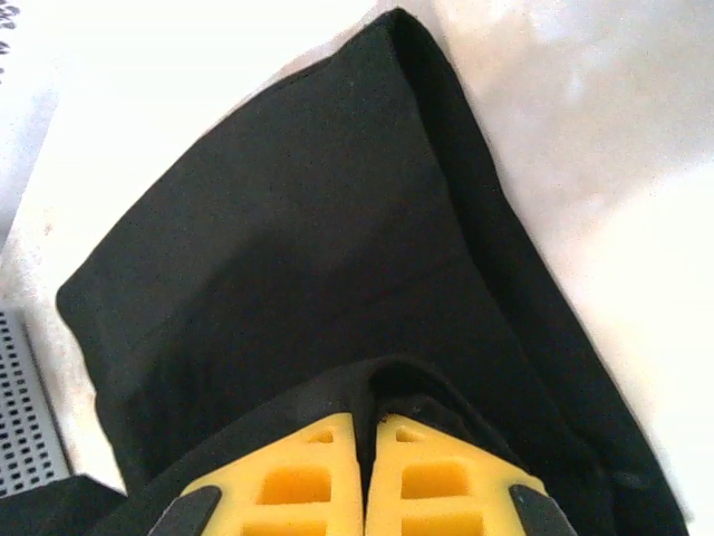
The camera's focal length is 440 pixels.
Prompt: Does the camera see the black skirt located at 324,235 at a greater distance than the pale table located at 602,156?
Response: yes

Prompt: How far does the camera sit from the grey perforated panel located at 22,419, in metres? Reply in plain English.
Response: The camera is separated from the grey perforated panel located at 22,419 by 0.453 m.

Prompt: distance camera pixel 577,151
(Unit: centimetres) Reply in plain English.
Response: From the viewpoint of this photo, pixel 577,151 is 13.2 cm away.

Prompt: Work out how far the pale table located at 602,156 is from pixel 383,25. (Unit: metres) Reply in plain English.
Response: The distance of the pale table located at 602,156 from pixel 383,25 is about 0.091 m.

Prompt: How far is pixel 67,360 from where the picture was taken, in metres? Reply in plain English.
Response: In this image, the depth of pixel 67,360 is roughly 0.438 m.

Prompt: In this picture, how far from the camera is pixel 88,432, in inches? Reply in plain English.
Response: The range from the camera to pixel 88,432 is 16.8 in.

